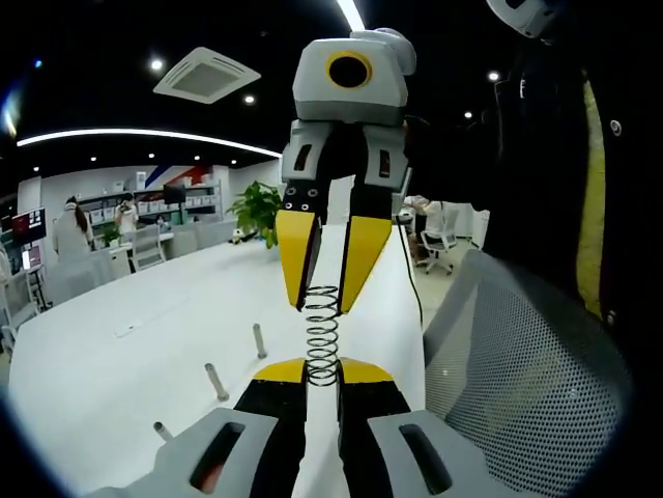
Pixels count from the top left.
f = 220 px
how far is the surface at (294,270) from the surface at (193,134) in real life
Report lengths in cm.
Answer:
482.1
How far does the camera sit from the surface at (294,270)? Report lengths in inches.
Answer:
4.0
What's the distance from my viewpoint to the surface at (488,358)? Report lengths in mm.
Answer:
171
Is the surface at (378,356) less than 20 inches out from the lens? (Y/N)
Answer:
Y.
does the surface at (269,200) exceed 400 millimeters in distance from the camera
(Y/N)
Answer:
Y.
